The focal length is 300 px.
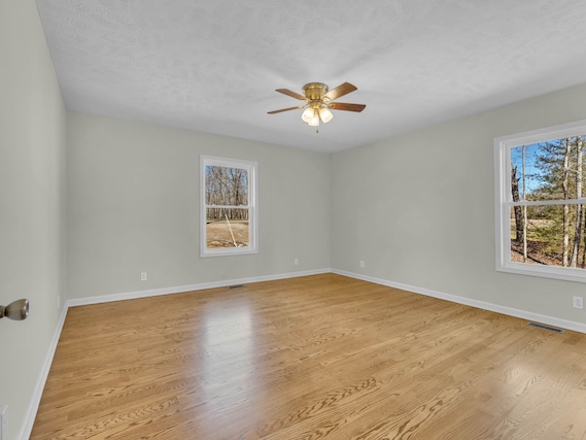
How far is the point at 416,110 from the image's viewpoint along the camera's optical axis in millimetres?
3884

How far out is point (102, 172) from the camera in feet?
13.2

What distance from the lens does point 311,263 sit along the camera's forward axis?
6.12 metres

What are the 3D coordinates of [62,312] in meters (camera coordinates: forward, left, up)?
(3.34, 2.61, -1.05)

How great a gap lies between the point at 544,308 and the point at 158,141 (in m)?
5.40

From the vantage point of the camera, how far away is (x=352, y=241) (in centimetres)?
587

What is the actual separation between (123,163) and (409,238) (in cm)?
446

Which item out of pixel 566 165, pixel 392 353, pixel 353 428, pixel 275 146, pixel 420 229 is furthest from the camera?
pixel 275 146

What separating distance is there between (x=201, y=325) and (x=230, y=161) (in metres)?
2.87

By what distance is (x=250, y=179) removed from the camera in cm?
544

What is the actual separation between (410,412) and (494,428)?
446mm

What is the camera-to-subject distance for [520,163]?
3.70m

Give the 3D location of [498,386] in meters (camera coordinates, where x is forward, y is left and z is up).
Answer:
(2.12, -1.44, -1.17)

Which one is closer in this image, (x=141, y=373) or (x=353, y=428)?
(x=353, y=428)

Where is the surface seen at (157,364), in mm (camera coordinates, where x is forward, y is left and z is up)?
(2381, 1092, -1156)

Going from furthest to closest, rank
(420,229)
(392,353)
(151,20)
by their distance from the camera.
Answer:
(420,229), (392,353), (151,20)

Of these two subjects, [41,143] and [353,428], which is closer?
[353,428]

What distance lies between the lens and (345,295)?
4.56 meters

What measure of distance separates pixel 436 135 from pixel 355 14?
2889 millimetres

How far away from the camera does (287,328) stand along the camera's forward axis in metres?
3.19

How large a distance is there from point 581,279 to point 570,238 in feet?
1.54

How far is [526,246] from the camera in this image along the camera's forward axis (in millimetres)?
3666

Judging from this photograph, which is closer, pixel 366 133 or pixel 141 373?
pixel 141 373
